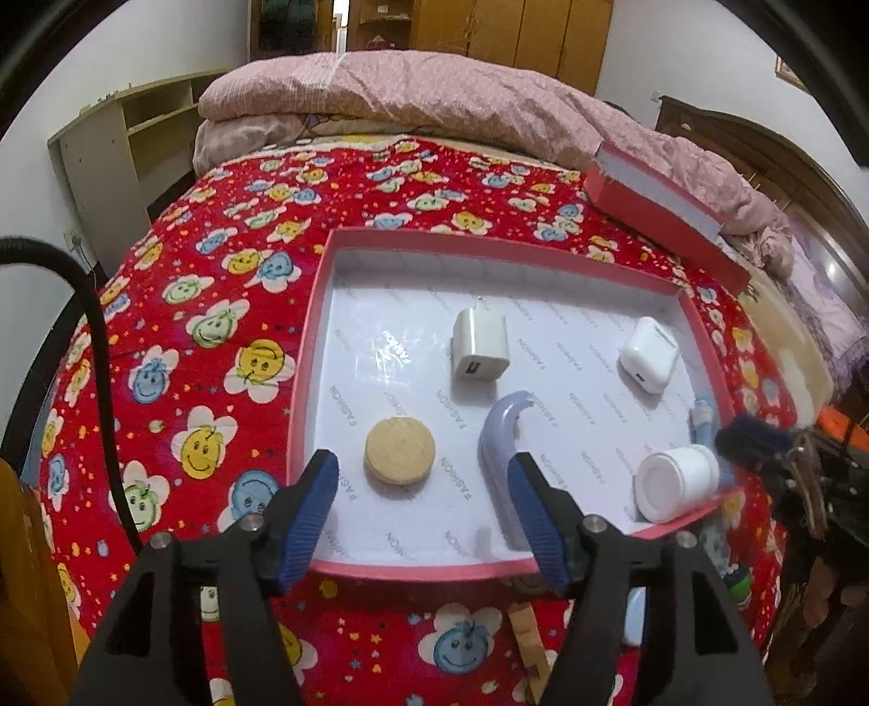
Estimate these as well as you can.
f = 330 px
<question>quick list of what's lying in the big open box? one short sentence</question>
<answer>A round wooden piece, a white charger-like cube, a white earbud-style case, a curved lavender object, a white cylindrical container and a blue item.</answer>
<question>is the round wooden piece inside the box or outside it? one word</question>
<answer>Inside</answer>
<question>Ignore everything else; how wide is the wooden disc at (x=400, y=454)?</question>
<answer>31 millimeters</answer>
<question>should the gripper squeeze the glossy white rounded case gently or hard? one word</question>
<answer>Gently</answer>
